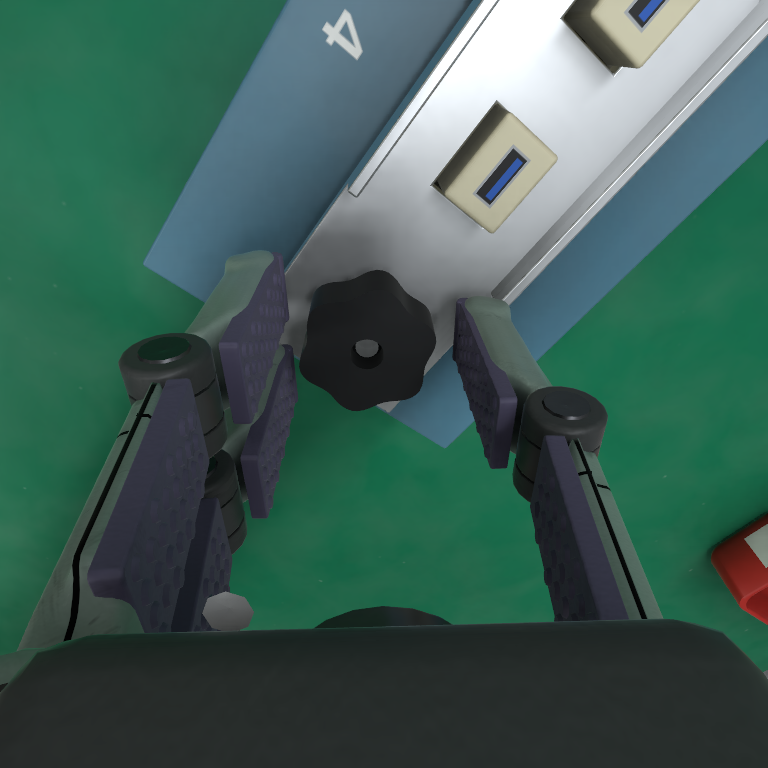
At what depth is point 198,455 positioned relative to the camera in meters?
0.09

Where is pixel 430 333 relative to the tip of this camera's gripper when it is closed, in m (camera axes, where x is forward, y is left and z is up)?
(0.003, -0.014, 0.007)

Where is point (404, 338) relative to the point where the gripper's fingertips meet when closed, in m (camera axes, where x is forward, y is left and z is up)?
(0.004, -0.008, 0.006)

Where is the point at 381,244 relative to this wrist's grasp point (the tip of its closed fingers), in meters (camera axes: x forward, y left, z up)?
(0.012, -0.002, 0.032)

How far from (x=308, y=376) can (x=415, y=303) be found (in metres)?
0.03

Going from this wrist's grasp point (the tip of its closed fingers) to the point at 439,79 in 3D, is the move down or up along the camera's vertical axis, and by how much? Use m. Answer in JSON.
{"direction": "up", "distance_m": 0.060}

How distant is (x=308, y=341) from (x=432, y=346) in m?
0.03

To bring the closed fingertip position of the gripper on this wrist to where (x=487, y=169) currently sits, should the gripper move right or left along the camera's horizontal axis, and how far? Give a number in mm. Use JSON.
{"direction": "right", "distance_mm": 26}

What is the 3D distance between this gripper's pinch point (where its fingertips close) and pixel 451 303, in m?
0.04

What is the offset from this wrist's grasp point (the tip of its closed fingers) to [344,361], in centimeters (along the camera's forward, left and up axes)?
(0.7, 0.8, 0.1)

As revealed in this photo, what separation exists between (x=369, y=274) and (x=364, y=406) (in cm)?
3.5

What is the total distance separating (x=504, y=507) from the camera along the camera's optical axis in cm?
29.7

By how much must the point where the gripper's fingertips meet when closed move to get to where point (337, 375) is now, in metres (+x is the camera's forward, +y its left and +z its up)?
(0.009, 0.010, -0.003)

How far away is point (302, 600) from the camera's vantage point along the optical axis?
13.22 inches

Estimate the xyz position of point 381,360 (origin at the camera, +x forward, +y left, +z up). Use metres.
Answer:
(0.140, 0.001, 0.006)

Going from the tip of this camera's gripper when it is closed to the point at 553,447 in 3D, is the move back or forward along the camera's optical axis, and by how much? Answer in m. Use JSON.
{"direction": "back", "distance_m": 0.041}

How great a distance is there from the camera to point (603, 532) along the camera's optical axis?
7.6cm

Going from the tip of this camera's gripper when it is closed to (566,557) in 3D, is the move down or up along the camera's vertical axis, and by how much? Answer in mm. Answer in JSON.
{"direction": "down", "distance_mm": 30}

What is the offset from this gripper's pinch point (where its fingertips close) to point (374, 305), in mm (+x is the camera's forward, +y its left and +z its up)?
(-2, 0, 14)

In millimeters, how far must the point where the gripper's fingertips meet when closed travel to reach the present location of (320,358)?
15
